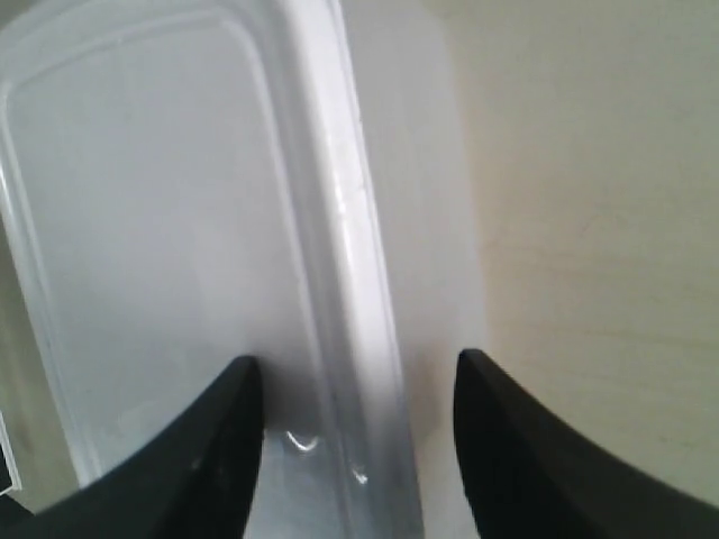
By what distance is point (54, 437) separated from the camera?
354 millimetres

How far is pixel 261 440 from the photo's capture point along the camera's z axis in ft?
0.405

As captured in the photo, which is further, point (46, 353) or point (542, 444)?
point (46, 353)

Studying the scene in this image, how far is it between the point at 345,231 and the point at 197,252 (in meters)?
0.040

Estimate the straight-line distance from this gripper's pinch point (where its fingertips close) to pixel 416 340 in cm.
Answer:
5.1

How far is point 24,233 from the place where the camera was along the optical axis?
0.526 feet

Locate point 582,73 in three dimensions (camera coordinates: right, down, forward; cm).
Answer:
(5.0, -3.9, 12.5)

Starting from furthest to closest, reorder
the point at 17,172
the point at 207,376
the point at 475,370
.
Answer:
the point at 17,172, the point at 207,376, the point at 475,370

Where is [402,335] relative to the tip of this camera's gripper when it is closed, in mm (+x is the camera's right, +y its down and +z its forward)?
(14, -4, 50)

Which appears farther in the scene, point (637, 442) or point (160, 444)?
point (637, 442)

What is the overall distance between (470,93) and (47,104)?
10.5 cm

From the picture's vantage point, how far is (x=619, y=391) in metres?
0.138

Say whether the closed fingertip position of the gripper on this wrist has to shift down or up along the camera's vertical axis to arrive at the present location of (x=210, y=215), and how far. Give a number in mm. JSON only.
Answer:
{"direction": "up", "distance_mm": 38}

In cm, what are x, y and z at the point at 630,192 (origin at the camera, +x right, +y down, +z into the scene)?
(6.1, -1.2, 12.5)

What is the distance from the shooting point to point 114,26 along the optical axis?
0.117m

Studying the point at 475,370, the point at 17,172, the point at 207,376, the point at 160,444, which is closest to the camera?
the point at 160,444

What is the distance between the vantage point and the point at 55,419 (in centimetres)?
34.4

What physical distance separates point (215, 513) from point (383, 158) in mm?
103

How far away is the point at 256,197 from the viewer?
0.105 metres

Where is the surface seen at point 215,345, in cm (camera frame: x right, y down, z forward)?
(-3.2, 2.2, 12.3)

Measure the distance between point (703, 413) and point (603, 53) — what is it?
0.085m

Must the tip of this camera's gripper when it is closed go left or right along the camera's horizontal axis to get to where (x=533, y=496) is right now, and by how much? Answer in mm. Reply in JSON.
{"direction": "right", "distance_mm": 25}

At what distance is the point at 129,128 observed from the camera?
0.399 ft

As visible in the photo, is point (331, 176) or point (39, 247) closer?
point (331, 176)

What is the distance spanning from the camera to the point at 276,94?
96mm

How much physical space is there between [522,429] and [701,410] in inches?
2.70

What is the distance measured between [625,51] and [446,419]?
110mm
